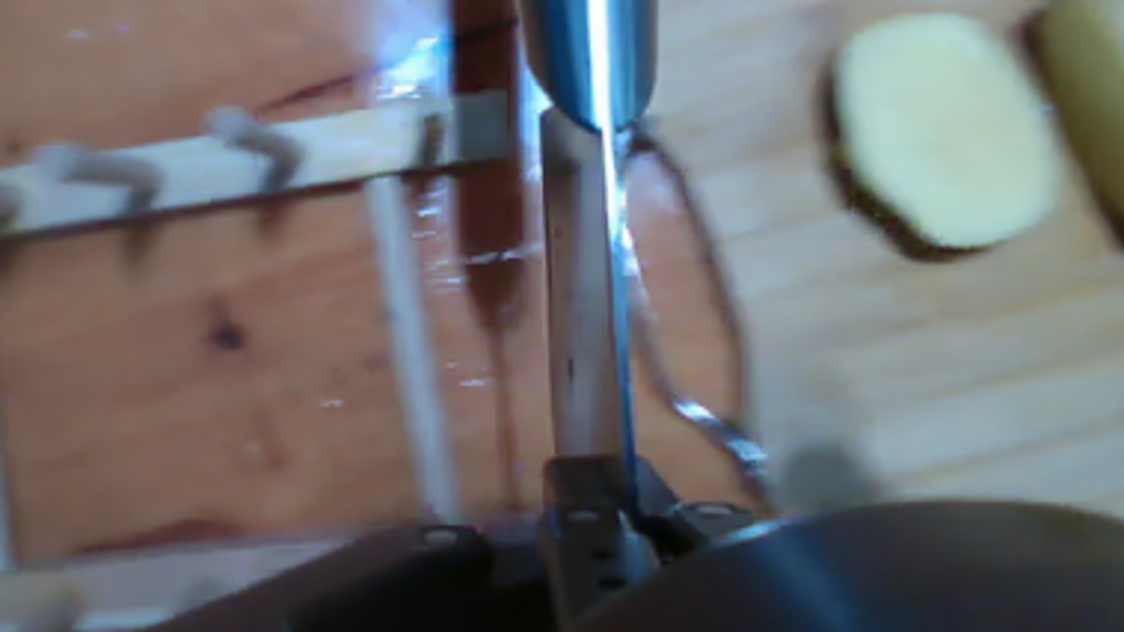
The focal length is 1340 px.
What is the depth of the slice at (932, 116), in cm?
35.4
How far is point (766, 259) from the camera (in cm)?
37.8
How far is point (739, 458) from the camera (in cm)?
38.1
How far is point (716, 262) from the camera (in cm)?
38.6
